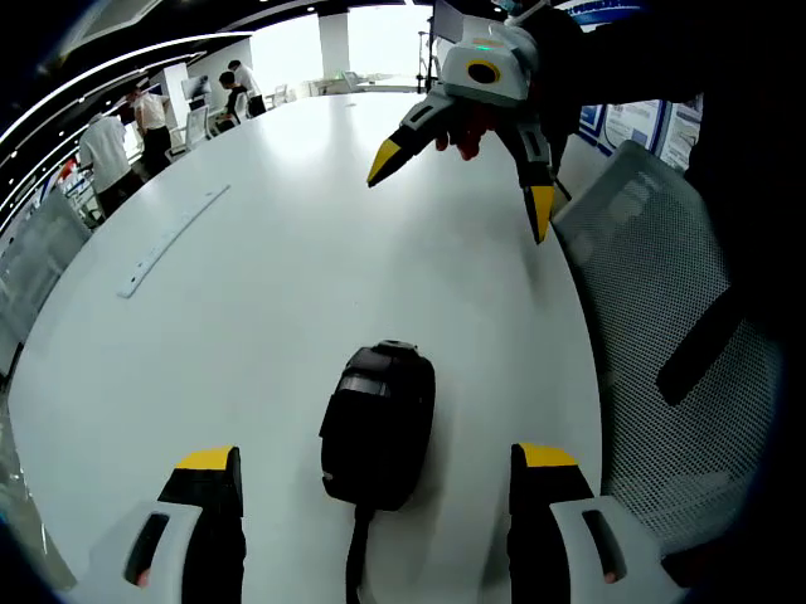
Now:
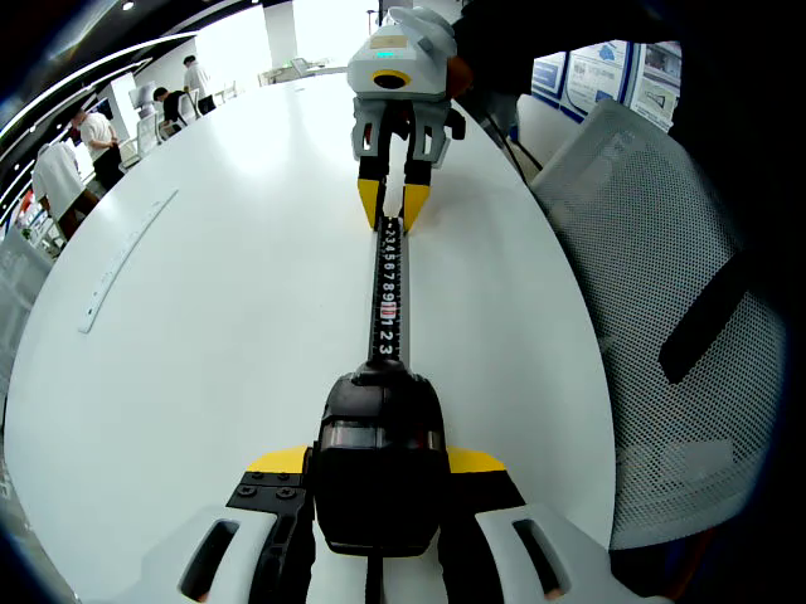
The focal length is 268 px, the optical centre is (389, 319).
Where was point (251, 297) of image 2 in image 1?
[293, 287]
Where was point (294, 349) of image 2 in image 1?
[327, 334]
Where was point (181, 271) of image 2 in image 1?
[229, 256]
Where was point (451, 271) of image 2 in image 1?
[471, 287]
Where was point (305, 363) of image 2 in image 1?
[335, 347]
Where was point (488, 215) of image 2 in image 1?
[510, 243]
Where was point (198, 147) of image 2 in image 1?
[249, 147]
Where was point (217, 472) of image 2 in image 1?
[237, 431]
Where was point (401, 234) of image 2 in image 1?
moved
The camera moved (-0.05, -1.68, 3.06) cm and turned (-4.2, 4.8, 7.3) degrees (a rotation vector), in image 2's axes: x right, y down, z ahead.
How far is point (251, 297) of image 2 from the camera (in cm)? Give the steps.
Match in image 1: (293, 287)
Lens distortion: too large to triangulate
Depth by eye ≈ 20.6 cm
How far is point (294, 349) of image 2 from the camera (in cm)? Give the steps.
Match in image 1: (327, 334)
Lens distortion: small
With the camera's turn undone = (327, 334) rotated by (4.2, -4.8, -7.3) degrees = (304, 324)
Parallax in y = 324 - 349 = -25 px
Pixels from centre = 324 - 319 = 5 px
Depth = (focal length · move down - pixels from centre · move ahead) / parallax = (268 · (-1.68) - 5 · 3.06) / (-25) = (-450.24 - 15.3) / (-25) = -465.54 / (-25) = 18.6 cm
